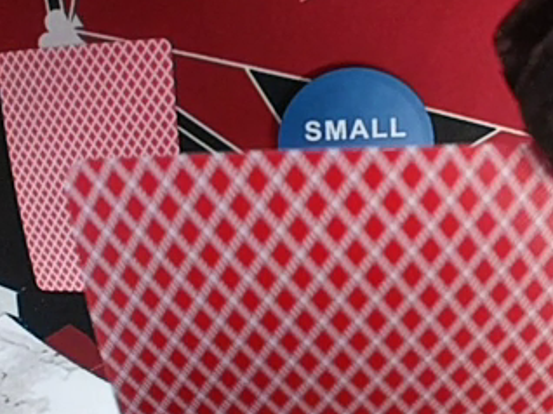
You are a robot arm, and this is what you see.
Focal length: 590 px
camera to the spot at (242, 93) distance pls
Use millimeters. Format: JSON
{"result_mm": 181}

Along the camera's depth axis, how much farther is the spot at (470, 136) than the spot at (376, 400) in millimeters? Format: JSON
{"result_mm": 113}

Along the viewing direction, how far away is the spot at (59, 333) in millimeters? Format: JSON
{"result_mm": 221}

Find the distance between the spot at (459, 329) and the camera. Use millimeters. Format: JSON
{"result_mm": 63}

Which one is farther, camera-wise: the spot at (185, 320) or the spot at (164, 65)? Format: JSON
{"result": "spot at (164, 65)"}

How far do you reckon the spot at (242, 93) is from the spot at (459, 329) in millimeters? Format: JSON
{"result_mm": 132}

